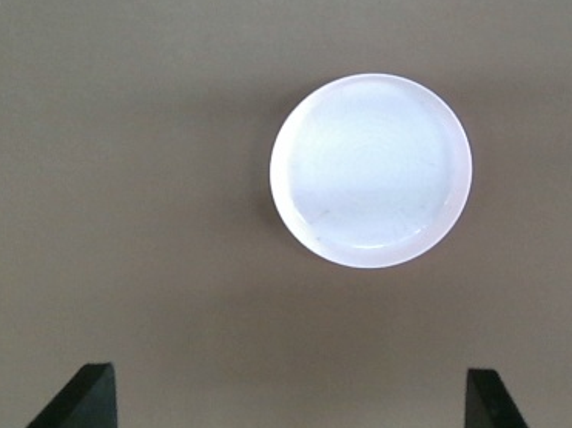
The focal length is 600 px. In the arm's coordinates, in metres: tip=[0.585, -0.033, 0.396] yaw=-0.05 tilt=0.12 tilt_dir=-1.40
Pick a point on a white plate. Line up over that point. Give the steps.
White plate: pixel (370, 163)
Spot straight below the gripper: (307, 133)
Gap right in the image ≈ 0.059 m
Gap up in the image ≈ -0.031 m
Image right, in the arm's axes = (cos(yaw), sin(yaw)) = (cos(-0.05), sin(-0.05)) = (0.999, -0.050)
Image up, in the arm's axes = (-sin(yaw), cos(yaw)) = (0.050, 0.999)
Move = gap right × image right + gap up × image up = 0.059 × (0.999, -0.050) + (-0.031) × (0.050, 0.999) = (0.057, -0.034) m
New position = tip + move = (0.585, -0.033) + (0.057, -0.034) = (0.642, -0.067) m
Distance to move = √(0.057² + (-0.034)²) = 0.066 m
Lined up to begin with (within 0.02 m)? 0.066 ≥ 0.02, so no
